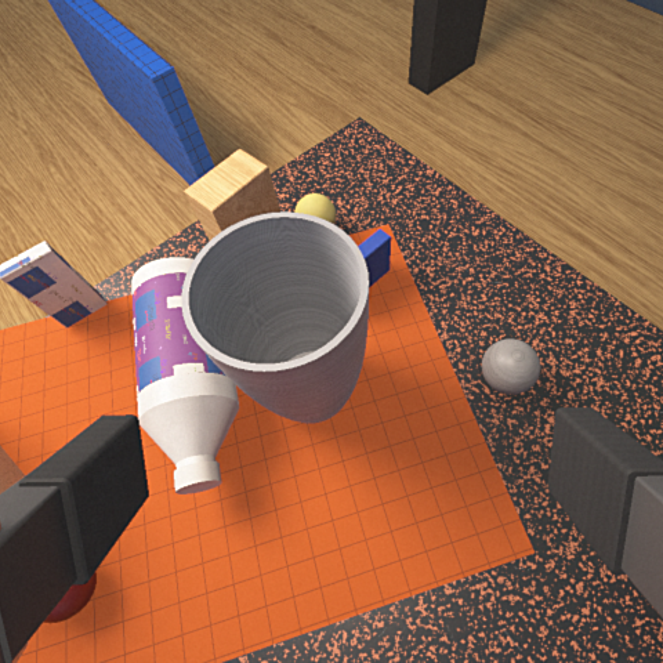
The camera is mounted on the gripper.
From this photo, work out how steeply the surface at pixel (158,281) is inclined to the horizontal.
4°

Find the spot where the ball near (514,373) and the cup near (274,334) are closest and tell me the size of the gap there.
9.6 centimeters

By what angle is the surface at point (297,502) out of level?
0°

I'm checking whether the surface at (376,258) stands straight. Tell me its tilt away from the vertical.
1°

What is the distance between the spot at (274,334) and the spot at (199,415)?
8.3 centimeters

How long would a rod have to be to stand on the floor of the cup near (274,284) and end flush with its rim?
14.9 centimeters

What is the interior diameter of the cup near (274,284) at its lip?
9.1 centimeters

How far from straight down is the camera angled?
28°

